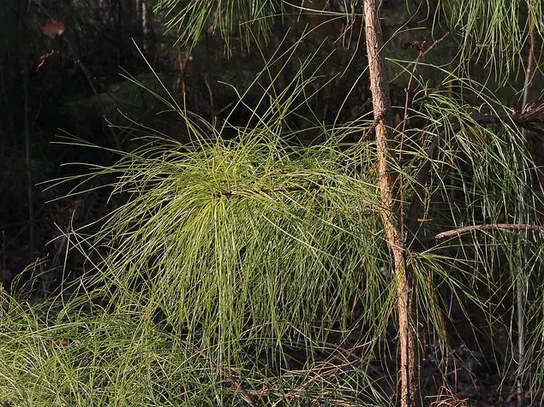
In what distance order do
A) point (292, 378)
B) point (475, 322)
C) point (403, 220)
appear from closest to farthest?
point (403, 220)
point (292, 378)
point (475, 322)

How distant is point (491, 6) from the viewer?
118 centimetres

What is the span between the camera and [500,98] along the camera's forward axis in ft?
8.82

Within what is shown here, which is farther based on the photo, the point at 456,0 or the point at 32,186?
the point at 32,186

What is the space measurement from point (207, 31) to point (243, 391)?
7.63ft

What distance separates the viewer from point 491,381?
10.6ft

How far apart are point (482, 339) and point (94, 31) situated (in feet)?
7.16

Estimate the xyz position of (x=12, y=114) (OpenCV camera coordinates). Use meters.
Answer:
(-1.16, -0.40, 3.59)

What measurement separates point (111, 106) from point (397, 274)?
8.15 feet

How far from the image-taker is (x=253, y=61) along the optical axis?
3.20 meters

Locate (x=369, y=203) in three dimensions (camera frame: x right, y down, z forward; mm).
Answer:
(112, 0, 927)

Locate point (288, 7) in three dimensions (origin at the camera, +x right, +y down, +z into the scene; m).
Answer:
(0.05, -0.64, 2.63)

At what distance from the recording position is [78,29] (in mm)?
3750

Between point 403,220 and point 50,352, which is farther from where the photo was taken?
point 50,352

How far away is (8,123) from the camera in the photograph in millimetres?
3511

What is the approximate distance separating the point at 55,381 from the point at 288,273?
1.12 feet

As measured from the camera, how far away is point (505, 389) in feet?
10.5

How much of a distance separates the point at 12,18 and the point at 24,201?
30.2 inches

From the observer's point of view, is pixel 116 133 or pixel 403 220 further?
pixel 116 133

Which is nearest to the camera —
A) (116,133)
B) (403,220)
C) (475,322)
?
(403,220)

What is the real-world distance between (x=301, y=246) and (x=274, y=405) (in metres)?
0.22

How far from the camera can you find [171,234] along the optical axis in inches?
36.9

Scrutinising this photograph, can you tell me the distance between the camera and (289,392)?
3.82 ft
